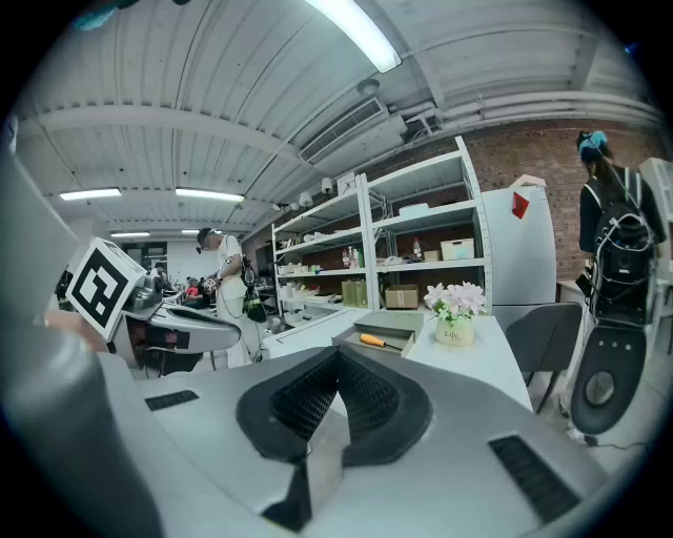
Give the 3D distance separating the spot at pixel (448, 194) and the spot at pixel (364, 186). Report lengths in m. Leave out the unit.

0.97

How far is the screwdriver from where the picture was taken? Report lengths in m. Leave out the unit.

0.48

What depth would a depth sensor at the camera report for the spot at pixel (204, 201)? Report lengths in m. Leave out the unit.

2.98

